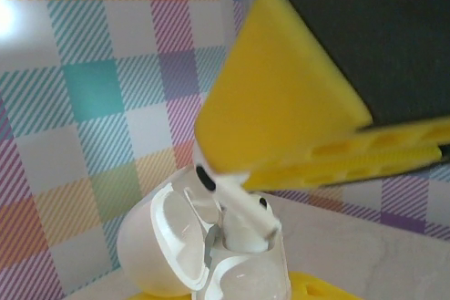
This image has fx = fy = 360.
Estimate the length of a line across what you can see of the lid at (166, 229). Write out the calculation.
True span ≈ 2.1 cm
Edges: (142, 201), (206, 277)
Span in pixels = √((206 - 142)² + (277 - 201)²) = 99 px
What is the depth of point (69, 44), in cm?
53.1
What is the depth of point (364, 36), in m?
0.062
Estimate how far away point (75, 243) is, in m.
0.577
